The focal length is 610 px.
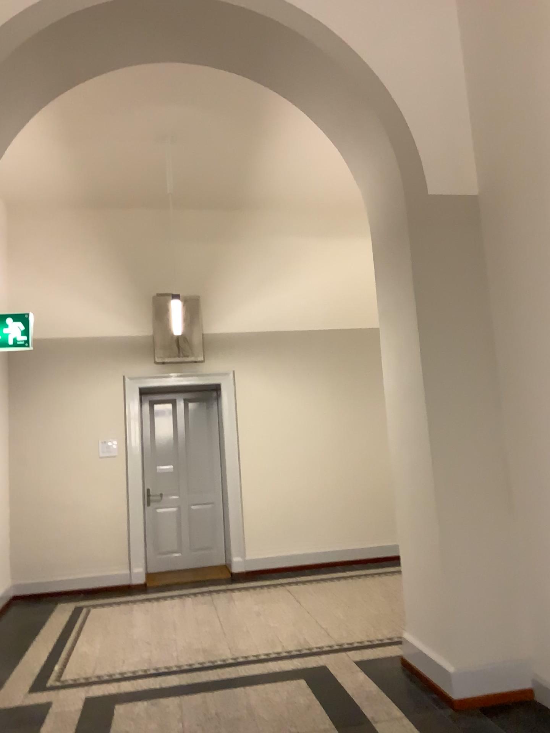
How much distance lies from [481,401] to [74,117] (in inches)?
148

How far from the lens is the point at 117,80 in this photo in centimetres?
475

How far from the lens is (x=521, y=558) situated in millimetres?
3615

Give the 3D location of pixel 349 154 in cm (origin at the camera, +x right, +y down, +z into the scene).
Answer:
(52, -149, 435)

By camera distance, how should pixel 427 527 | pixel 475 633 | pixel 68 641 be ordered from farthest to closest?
1. pixel 68 641
2. pixel 427 527
3. pixel 475 633

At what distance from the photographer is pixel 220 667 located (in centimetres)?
433

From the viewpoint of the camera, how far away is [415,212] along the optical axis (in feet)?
12.5

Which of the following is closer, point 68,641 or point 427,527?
point 427,527

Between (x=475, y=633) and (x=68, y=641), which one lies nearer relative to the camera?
(x=475, y=633)

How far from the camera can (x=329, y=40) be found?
12.7 ft

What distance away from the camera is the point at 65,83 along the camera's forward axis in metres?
4.00

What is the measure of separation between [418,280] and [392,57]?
149 centimetres

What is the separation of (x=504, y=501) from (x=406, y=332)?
46.2 inches

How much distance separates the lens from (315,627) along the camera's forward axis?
16.3 feet

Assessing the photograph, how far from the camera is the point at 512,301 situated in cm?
360

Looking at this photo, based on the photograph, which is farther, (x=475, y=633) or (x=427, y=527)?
(x=427, y=527)

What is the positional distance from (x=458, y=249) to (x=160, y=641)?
3.73m

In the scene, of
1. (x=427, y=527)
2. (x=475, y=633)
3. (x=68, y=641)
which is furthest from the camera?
(x=68, y=641)

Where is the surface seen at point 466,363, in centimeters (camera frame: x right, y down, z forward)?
(116, 0, 373)

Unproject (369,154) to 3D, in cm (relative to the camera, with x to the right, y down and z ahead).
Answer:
(63, -142, 414)

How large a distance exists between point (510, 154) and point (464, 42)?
3.35 ft

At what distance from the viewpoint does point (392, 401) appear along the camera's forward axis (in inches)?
156

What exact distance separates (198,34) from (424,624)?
410 centimetres
